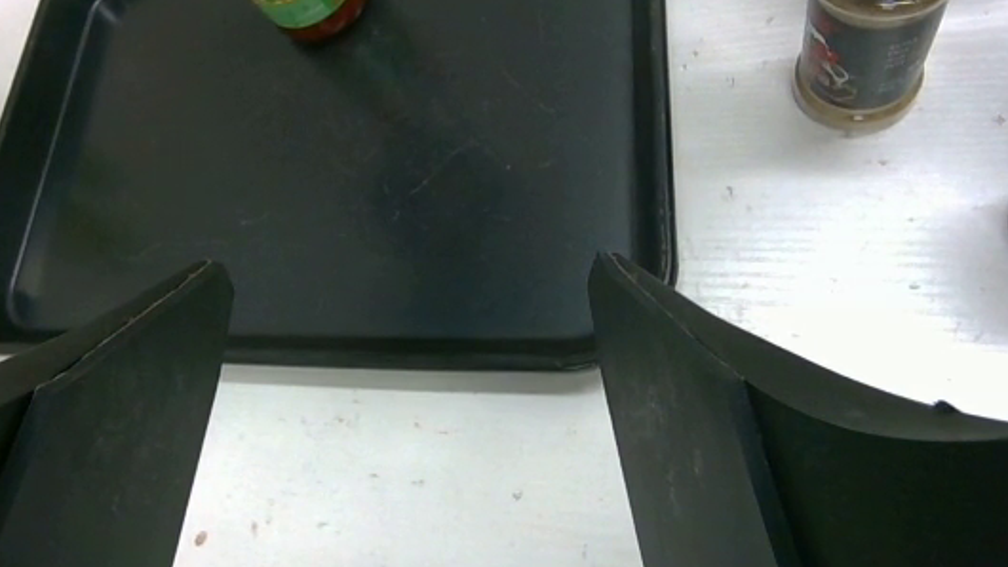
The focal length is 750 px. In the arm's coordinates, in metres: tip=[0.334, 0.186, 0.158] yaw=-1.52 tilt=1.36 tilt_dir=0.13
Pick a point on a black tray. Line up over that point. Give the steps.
Black tray: at (406, 189)
Going straight down, the gripper lands at: (566, 396)
Error right in the picture ≈ -0.059 m
Error up in the picture ≈ 0.090 m
Picture right, in the arm's axes = (cos(yaw), sin(yaw)) = (cos(-1.52), sin(-1.52)) = (0.051, -0.999)
Picture up, in the arm's axes = (-sin(yaw), cos(yaw)) = (0.999, 0.051)
Move = error right × picture right + error up × picture up = -0.059 × (0.051, -0.999) + 0.090 × (0.999, 0.051) = (0.087, 0.064) m
New position = tip + move = (0.334, 0.186) + (0.087, 0.064) = (0.421, 0.250) m
Distance to move = √(0.087² + 0.064²) = 0.108 m
Lined up to begin with (within 0.02 m)? 0.108 ≥ 0.02, so no
